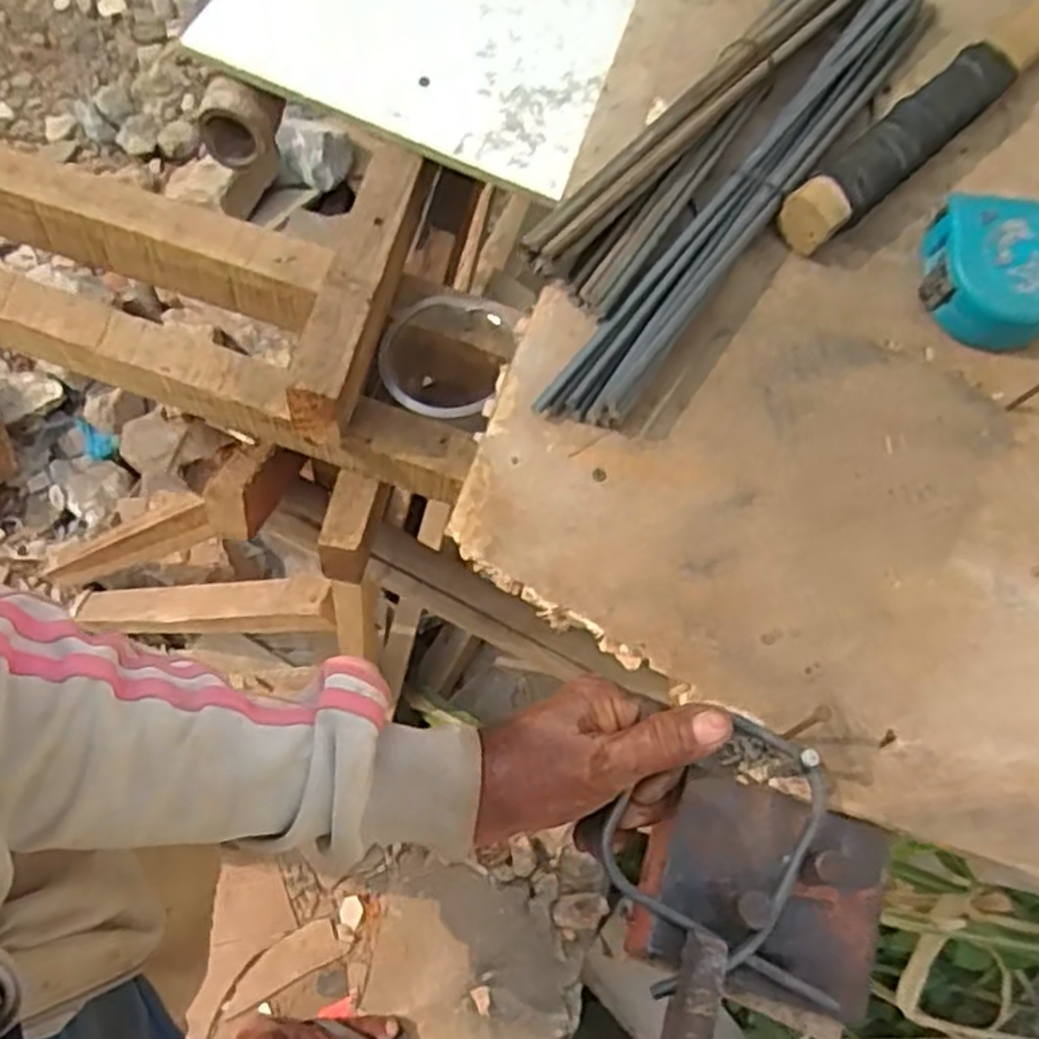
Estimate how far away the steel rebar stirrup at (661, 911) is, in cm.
38.6
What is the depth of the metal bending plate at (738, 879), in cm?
37.9
